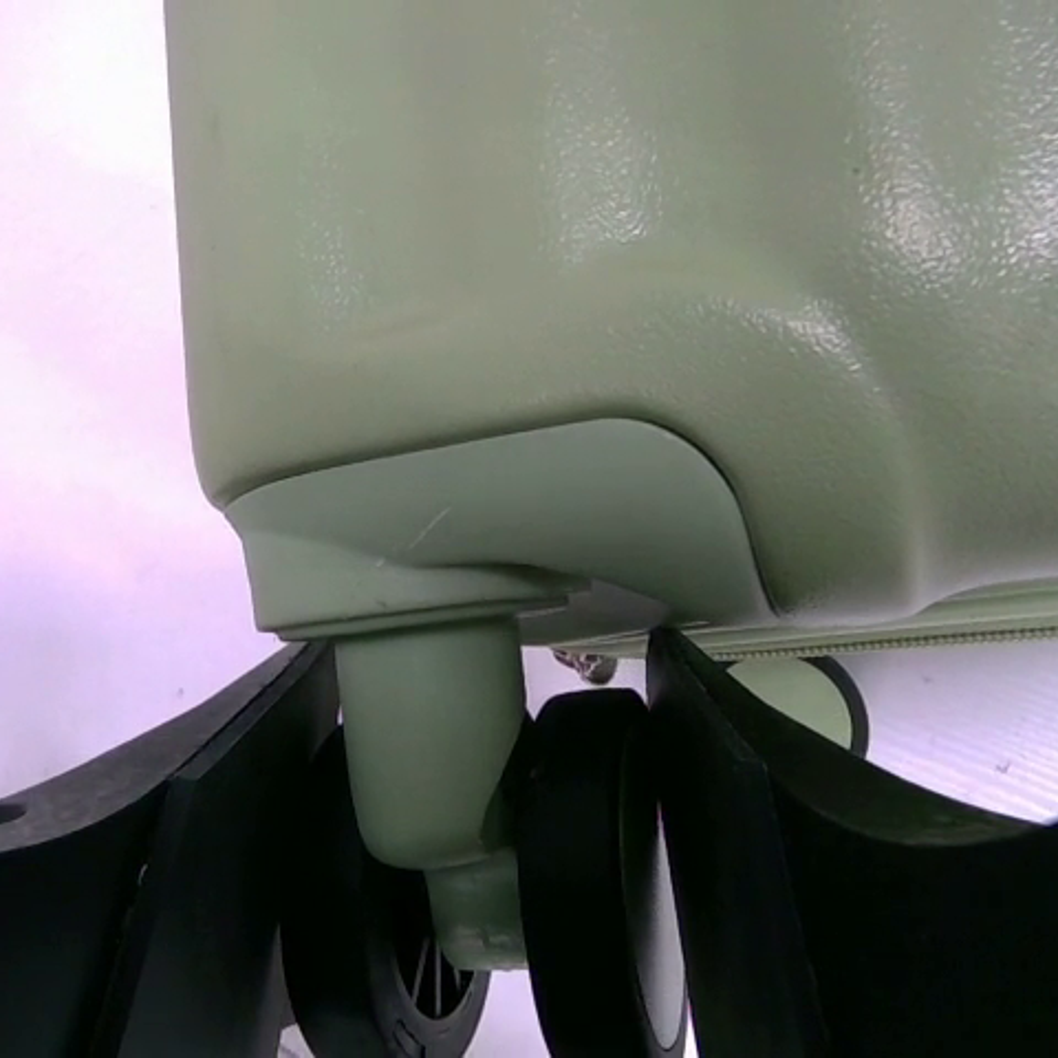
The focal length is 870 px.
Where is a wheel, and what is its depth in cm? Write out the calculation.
Location: (375, 990)
Edge pixels: (285, 961), (421, 879)
Span in pixels = √((421 − 285)² + (961 − 879)²) = 159 px
True span ≈ 1.9 cm
Depth = focal length × true span / span in pixels = 870 × 1.9 / 159 = 10.4 cm
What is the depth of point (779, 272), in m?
0.088
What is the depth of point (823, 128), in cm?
8.7
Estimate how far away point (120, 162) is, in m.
0.463
